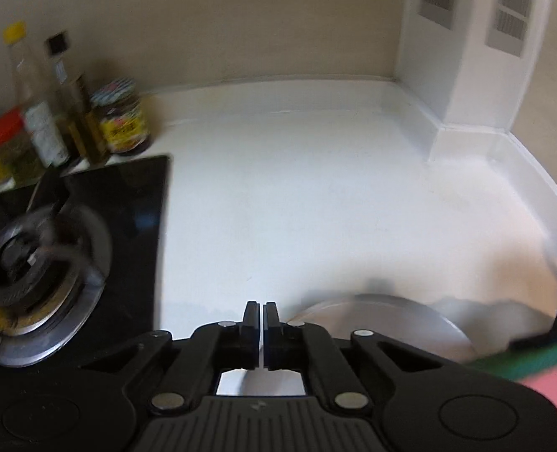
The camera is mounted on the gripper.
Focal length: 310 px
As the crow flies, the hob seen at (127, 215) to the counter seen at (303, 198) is 20 centimeters.
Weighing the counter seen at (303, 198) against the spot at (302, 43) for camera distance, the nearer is the counter seen at (303, 198).
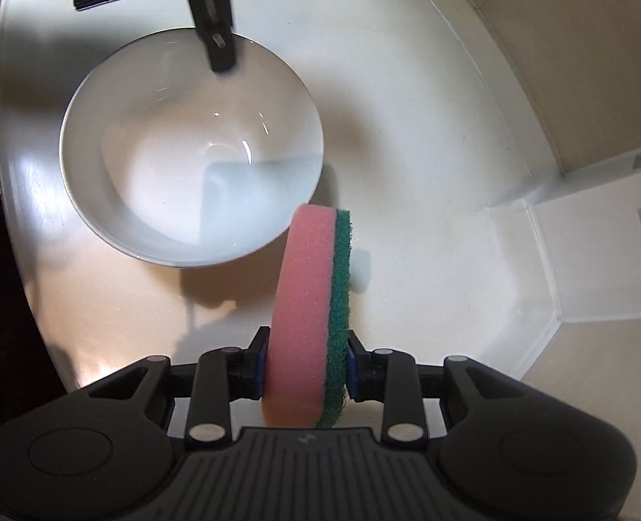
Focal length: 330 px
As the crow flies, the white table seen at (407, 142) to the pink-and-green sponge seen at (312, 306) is 29 centimeters.
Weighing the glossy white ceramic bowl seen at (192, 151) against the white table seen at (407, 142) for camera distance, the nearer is the glossy white ceramic bowl.
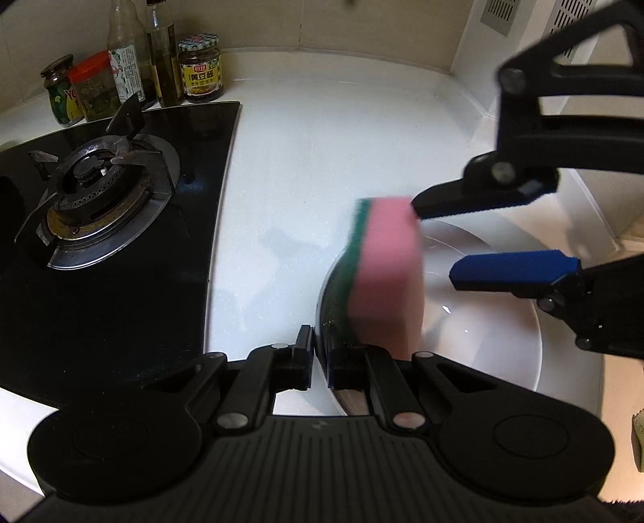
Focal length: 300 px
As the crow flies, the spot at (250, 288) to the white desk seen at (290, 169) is 15 centimeters.
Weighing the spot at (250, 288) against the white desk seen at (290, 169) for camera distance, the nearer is the spot at (250, 288).
